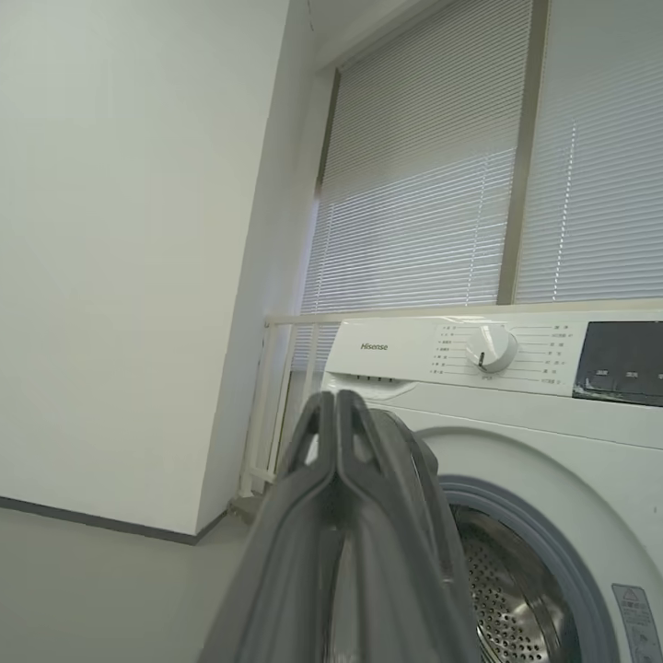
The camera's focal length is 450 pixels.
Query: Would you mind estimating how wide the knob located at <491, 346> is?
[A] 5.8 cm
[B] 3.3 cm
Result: [A] 5.8 cm
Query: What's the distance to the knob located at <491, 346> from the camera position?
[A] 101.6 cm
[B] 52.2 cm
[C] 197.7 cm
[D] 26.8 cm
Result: [B] 52.2 cm
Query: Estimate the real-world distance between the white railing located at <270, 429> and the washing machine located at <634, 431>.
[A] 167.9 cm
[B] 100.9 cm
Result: [A] 167.9 cm
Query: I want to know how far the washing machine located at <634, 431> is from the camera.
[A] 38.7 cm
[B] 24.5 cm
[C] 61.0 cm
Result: [A] 38.7 cm
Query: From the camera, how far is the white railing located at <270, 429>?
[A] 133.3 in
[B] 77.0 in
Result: [B] 77.0 in
